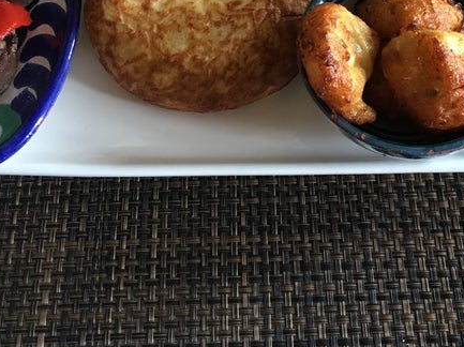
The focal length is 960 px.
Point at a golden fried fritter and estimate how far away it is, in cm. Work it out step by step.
Location: (339, 59)
Edges: (324, 3), (357, 124)
Span in the image = √((357 − 324)² + (124 − 3)²) = 125 px
Physical span ≈ 6.0 cm
Distance from the camera = focal length × physical span ÷ span in the image = 960 × 6.0 ÷ 125 = 46.1 cm
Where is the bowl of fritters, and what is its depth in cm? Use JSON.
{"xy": [412, 58], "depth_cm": 45.7}
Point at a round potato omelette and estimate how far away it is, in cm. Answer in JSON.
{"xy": [200, 0], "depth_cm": 51.3}
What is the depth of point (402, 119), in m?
0.477
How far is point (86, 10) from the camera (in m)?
0.526
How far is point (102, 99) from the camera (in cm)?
51.7
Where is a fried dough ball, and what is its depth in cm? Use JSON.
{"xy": [443, 77], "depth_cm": 44.8}
